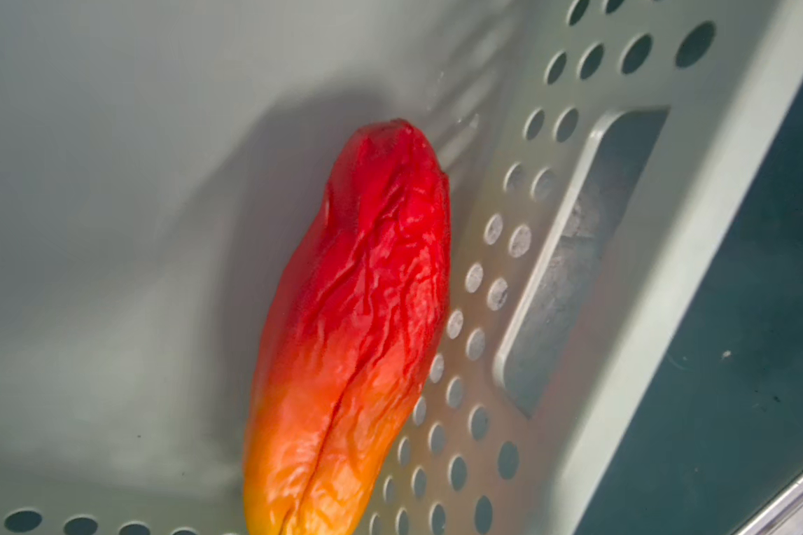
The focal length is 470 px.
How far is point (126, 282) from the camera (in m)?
0.14
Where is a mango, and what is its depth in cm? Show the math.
Pixel: (349, 346)
Endpoints: (266, 323), (425, 379)
Size in the image = sqrt((425 - 266)**2 + (379 - 323)**2) = 169 px
Physical size ~ 4.6 cm
Depth = focal length * physical size / size in the image = 470 * 4.6 / 169 = 12.8 cm
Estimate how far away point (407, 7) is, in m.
0.14
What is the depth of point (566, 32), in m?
0.13
